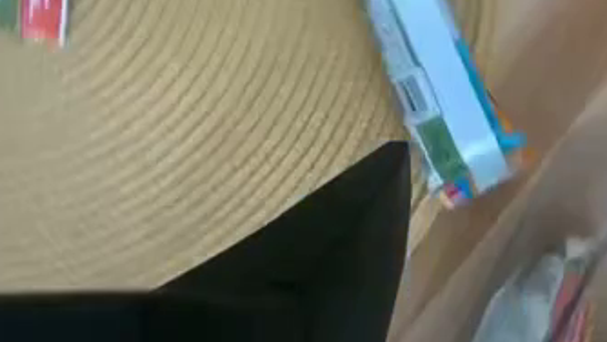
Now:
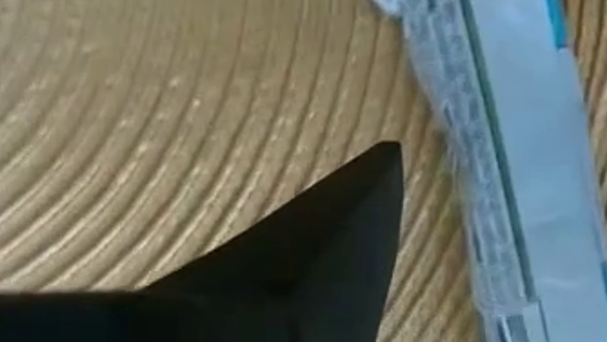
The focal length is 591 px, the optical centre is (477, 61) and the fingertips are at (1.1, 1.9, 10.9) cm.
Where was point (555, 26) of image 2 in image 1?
out of view
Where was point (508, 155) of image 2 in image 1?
out of view
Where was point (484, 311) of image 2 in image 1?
[392, 80]
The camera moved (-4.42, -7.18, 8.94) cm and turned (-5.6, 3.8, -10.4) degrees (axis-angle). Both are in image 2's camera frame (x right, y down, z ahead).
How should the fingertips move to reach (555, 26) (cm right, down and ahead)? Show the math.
Match in image 1: out of view, so can't triangulate
Depth: about 11.0 cm
Right of the camera = (x - centre x) * depth / focal length = (555 - 477) * 11.0 / 591 = 1.5 cm
Down from the camera = (y - centre y) * depth / focal length = (26 - 61) * 11.0 / 591 = -0.7 cm
From the fingertips = (right, down, depth) - fingertips = (1.5, -0.7, 11.0) - (1.1, 1.9, 10.9) = (0.4, -2.6, 0.1) cm
Between the fingers? no
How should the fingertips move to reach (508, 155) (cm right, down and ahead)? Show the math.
Match in image 1: out of view, so can't triangulate
Depth: about 11.2 cm
Right of the camera = (x - centre x) * depth / focal length = (508 - 477) * 11.2 / 591 = 0.6 cm
Down from the camera = (y - centre y) * depth / focal length = (155 - 61) * 11.2 / 591 = 1.8 cm
From the fingertips = (right, down, depth) - fingertips = (0.6, 1.8, 11.2) - (1.1, 1.9, 10.9) = (-0.5, -0.1, 0.3) cm
Between the fingers? yes
